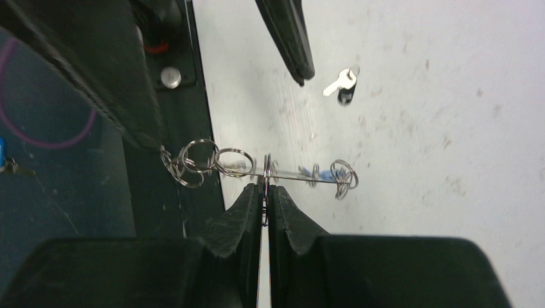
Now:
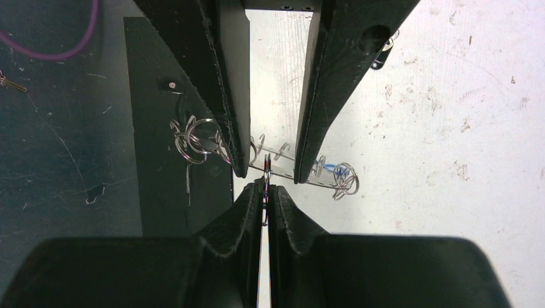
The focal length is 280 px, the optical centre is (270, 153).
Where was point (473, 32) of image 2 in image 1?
[429, 56]
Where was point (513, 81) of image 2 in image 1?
[479, 93]
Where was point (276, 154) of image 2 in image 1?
hidden
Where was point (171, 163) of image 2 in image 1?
[167, 222]
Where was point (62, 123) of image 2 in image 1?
[66, 198]
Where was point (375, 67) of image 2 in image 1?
[343, 103]
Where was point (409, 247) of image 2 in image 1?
on the gripper
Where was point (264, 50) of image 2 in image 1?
[240, 105]
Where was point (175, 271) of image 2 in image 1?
on the gripper
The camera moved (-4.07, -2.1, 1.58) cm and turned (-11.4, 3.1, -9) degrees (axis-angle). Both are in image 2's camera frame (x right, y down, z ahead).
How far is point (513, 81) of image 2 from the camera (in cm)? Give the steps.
In image 1: (479, 93)
Lens distortion: small
Corrected for the turn = (479, 93) rotated by (11.4, -3.1, 9) degrees = (477, 69)
Disparity in x = 477 - 513 = -36 px
Pixels from centre = 477 - 270 = 207 px
Depth = (focal length * move right - pixels from centre * move ahead) / disparity = (280 * (-4.07) - 207 * 1.58) / (-36) = (-1139.6 - 327.06) / (-36) = -1466.66 / (-36) = 40.7 cm
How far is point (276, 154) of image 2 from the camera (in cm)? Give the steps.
In image 1: hidden, so can't triangulate
Depth ~ 40.2 cm
